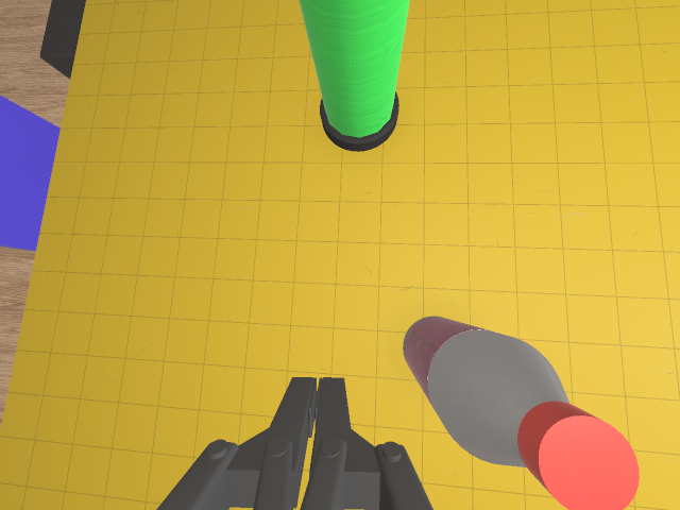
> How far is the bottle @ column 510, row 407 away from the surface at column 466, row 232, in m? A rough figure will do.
0.22
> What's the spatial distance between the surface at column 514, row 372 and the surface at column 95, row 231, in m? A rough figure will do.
0.45
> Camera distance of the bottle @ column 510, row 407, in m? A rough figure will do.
0.12
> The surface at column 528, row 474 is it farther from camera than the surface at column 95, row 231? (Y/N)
N
